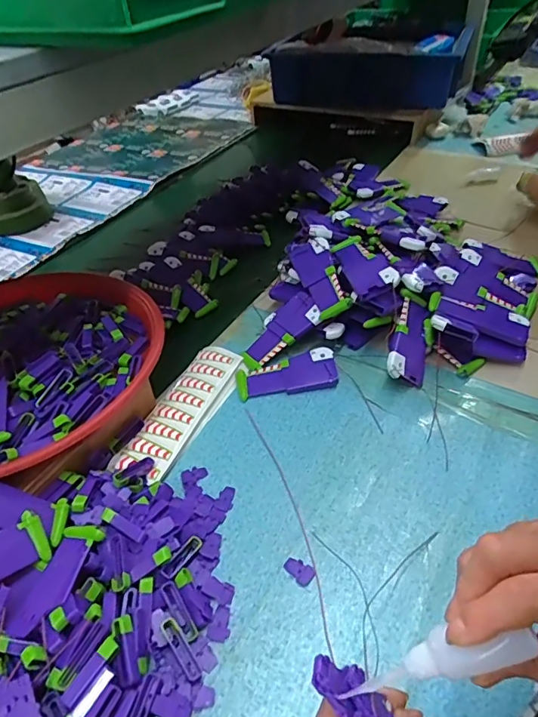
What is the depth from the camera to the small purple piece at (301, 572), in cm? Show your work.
Opposite edges: (286, 560), (311, 581)
Physical span across the line of sight ≈ 2.8 cm
Apparent span = √((311 - 286)² + (581 - 560)²) = 33 px
Focal length ≈ 490 px
Distance from the camera = focal length · physical span / apparent span = 490 · 2.8 / 33 = 41.6 cm
